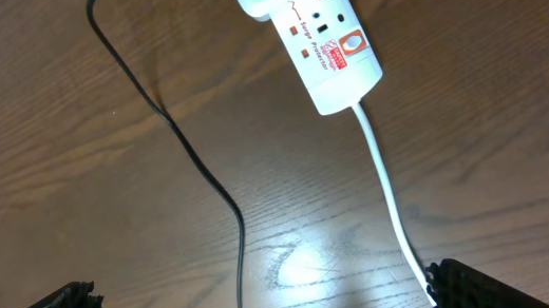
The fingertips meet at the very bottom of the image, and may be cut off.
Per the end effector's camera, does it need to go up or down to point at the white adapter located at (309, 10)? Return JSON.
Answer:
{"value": "up"}
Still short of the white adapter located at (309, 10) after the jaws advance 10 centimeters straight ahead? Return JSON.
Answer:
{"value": true}
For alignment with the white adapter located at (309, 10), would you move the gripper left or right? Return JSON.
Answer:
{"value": "right"}
